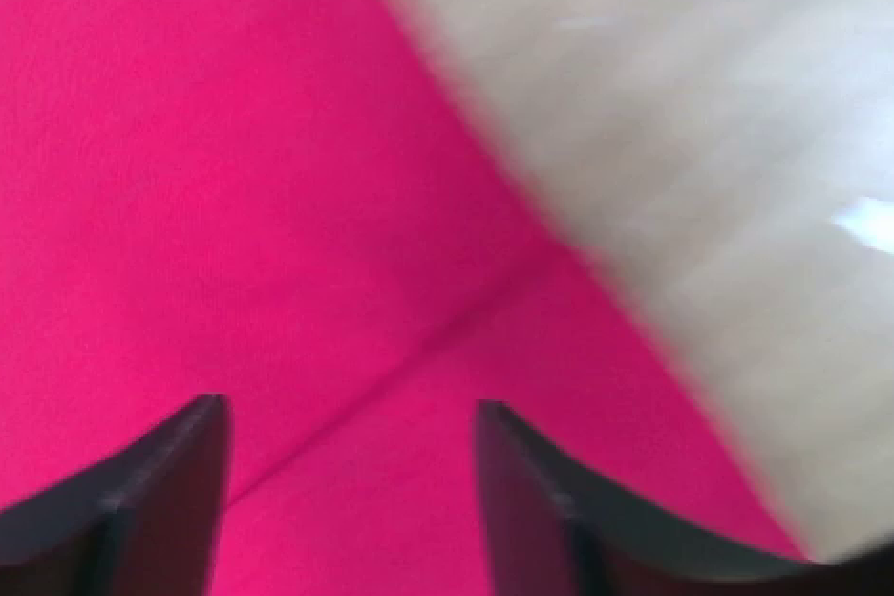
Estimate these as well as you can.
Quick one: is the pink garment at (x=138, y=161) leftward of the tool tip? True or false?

true

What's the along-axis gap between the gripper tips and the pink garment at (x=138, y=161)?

123 mm along the approach axis.

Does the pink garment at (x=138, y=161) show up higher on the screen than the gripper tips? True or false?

True.

